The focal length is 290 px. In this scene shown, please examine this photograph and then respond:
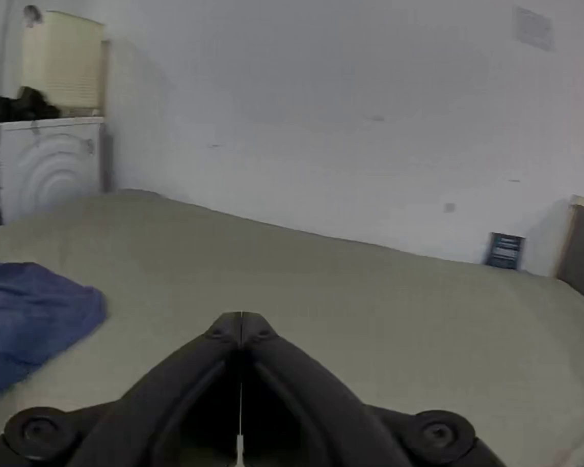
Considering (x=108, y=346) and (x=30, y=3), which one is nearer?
(x=108, y=346)

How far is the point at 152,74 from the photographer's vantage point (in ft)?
3.624

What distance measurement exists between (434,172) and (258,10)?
0.947m

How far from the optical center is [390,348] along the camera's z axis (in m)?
0.549

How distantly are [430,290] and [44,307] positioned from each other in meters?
0.956

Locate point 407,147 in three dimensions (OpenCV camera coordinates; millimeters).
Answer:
(439, -303, 1002)

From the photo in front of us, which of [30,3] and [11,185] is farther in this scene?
[30,3]

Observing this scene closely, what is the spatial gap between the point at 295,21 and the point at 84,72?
100.9cm

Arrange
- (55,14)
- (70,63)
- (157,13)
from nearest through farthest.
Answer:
(55,14)
(70,63)
(157,13)

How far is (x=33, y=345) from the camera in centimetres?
34.0

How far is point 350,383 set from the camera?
1.504ft

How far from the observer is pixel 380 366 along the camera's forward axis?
0.502 m

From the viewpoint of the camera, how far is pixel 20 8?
32.81 inches

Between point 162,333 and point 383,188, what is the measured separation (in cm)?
90.0

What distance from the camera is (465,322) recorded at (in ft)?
2.114

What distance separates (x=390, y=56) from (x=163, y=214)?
104.7 centimetres

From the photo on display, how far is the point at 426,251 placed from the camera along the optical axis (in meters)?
1.109

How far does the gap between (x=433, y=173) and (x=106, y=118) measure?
1.587 metres

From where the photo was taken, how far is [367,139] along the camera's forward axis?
102.4 cm

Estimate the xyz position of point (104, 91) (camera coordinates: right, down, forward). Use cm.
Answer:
(-98.9, -73.5, 118.1)

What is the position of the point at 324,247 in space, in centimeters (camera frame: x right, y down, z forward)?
(11.1, 5.0, 99.5)

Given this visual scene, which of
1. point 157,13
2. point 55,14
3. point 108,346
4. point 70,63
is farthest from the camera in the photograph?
point 157,13
